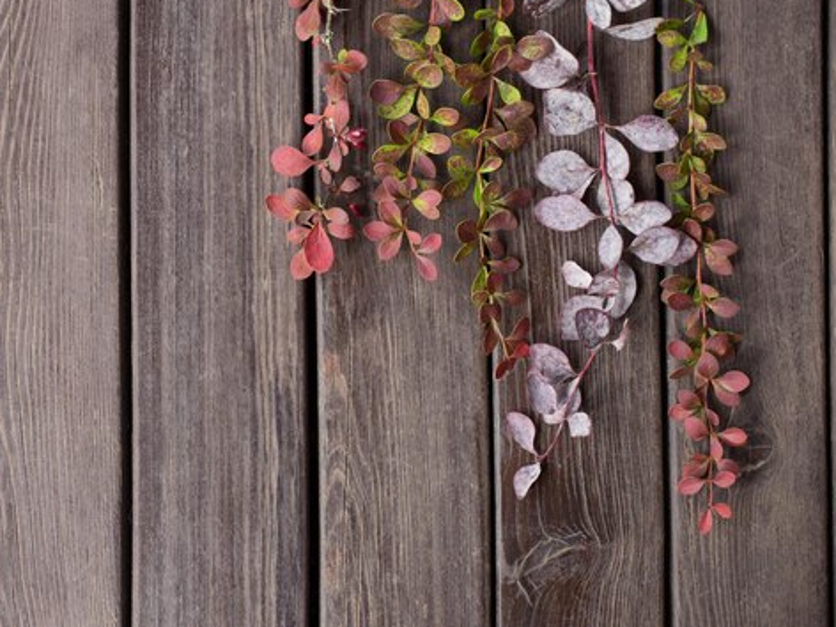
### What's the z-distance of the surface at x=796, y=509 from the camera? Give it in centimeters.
That's 72 cm.

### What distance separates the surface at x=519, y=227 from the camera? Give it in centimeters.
The surface at x=519, y=227 sits about 72 cm away.

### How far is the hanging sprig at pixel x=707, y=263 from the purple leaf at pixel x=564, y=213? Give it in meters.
That's roughly 0.08 m.

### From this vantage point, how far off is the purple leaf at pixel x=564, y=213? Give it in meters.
Around 0.70 m.

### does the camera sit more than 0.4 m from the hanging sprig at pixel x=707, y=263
yes

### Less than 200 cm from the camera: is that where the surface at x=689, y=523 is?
yes

